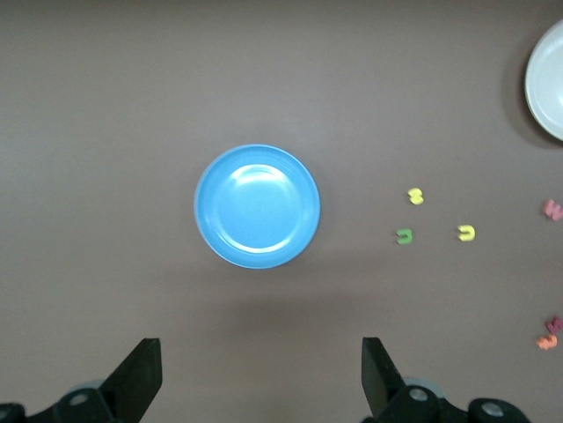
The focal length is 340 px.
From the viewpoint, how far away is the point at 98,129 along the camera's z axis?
559mm

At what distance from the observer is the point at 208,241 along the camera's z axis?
0.550 metres

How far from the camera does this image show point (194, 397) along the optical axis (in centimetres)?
59.5

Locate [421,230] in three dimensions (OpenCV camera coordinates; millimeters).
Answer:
(229, 25, 567)

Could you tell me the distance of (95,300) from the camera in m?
0.582

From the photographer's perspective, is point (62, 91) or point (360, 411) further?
point (360, 411)

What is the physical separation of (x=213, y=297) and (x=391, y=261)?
0.306 metres

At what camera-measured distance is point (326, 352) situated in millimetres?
585

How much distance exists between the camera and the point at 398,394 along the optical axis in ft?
0.350

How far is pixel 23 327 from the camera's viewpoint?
58.7cm

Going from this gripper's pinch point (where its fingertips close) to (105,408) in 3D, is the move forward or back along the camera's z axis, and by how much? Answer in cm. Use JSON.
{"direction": "back", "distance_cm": 6.5}

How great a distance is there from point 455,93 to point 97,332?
724 mm

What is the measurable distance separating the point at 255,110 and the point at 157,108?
0.161m

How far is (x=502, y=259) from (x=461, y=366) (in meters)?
0.197

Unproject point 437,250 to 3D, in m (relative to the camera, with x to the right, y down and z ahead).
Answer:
(0.257, 0.059, 0.570)

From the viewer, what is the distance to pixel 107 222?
571 millimetres

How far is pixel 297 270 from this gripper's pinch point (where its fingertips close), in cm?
41.3

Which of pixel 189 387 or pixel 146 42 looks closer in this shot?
pixel 146 42

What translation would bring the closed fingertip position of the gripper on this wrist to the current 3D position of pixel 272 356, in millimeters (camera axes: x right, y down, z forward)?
(-10, 181, 423)

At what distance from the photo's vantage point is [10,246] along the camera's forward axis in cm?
57.6

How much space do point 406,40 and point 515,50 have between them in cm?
17.4

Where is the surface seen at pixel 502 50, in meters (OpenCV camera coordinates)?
(0.351, -0.264, 0.542)

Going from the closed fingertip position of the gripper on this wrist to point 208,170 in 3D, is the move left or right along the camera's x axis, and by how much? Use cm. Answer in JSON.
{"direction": "left", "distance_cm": 10.9}

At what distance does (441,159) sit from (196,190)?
400mm
